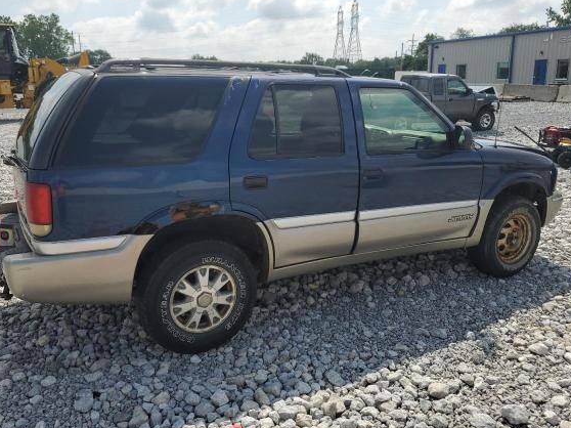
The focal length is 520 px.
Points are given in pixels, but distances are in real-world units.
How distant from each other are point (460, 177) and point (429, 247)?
0.64m

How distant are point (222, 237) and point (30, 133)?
1.46 meters

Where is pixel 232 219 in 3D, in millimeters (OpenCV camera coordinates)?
(-355, 37, 3502)

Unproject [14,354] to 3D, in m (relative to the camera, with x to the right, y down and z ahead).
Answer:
(-1.83, 0.95, 3.51)

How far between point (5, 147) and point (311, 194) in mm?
10943

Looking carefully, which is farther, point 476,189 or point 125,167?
point 476,189

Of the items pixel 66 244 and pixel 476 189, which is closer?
pixel 66 244

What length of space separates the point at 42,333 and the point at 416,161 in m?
3.13

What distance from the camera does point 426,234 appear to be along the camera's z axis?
14.4 feet

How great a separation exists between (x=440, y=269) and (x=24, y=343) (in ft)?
11.9

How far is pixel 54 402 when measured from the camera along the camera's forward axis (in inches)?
120

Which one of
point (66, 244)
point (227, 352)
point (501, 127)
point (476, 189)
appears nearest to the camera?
point (66, 244)

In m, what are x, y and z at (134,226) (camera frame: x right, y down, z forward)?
(-0.92, 0.08, 3.17)

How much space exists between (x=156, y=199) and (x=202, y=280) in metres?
0.63

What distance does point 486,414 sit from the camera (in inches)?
119

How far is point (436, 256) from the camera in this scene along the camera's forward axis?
17.6 ft

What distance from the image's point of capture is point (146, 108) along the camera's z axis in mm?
3219

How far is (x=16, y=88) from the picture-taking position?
18.7m

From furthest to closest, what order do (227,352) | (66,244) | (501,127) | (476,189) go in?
1. (501,127)
2. (476,189)
3. (227,352)
4. (66,244)

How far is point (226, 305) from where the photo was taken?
11.7 ft

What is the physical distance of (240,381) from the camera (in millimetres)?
3264

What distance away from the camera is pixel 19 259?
3.06 metres

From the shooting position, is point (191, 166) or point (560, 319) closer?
point (191, 166)
